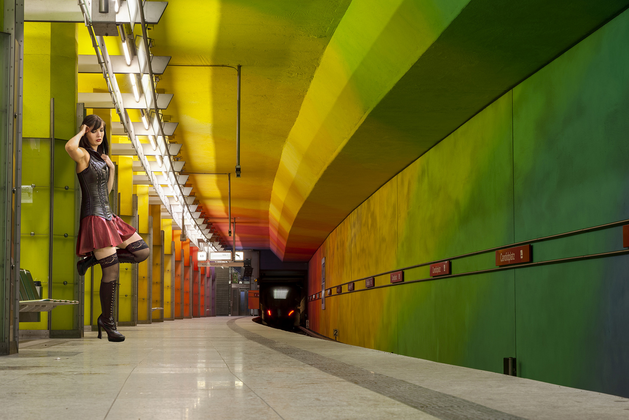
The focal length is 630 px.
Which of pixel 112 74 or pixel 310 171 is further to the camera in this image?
pixel 310 171

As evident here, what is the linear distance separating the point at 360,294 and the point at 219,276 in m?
46.5

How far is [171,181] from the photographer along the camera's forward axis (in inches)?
674

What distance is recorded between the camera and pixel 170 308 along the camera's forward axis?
27.2 meters

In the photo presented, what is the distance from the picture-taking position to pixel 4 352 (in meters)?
5.40

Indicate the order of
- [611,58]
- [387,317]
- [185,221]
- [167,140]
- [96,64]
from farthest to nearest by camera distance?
[185,221]
[167,140]
[387,317]
[96,64]
[611,58]

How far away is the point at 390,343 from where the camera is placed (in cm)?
1185

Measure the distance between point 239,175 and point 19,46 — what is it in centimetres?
688

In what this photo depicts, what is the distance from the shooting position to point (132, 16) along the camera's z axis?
6867 mm

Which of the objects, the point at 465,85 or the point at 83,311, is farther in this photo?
the point at 83,311

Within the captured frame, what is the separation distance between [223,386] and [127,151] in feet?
38.4

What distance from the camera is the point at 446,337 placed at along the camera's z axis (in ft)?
27.5

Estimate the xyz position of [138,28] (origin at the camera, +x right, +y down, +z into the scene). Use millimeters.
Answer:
(-2264, -2319, 8062)

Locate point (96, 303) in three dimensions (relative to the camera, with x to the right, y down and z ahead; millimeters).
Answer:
(-4901, 2096, 14102)

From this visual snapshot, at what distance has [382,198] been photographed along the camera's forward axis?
42.1 feet

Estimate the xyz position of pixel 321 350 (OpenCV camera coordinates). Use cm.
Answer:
(8, 160, 718)

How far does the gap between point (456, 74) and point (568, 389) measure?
3372mm

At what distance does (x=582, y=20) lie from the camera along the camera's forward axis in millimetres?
4973

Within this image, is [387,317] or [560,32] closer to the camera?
[560,32]

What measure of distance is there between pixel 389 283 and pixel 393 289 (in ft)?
0.83

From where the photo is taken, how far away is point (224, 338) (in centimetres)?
950

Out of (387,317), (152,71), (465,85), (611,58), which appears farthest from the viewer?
(387,317)

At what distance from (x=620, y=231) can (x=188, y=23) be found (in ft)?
20.6
